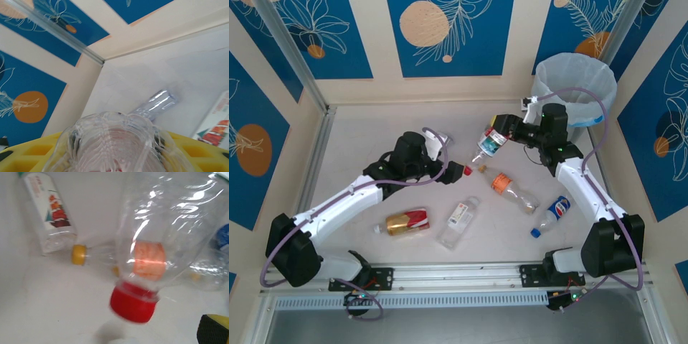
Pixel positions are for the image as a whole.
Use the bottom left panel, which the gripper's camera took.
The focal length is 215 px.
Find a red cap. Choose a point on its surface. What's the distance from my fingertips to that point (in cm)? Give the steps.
Where the fingertips would meet: pixel (91, 325), depth ≈ 9.4 cm
Red cap: pixel (132, 303), depth ≈ 14.3 cm
Forward = object depth - fingertip depth = 14.3 - 9.4 = 4.9 cm
Right of the fingertips ≈ 2.8 cm
Down from the fingertips ≈ 0.4 cm
Straight-line distance = sqrt(forward^2 + right^2 + down^2) = sqrt(4.9^2 + 2.8^2 + 0.4^2) = 5.7 cm
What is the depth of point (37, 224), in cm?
31.5
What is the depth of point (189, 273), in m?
0.384
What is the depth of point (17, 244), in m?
0.346
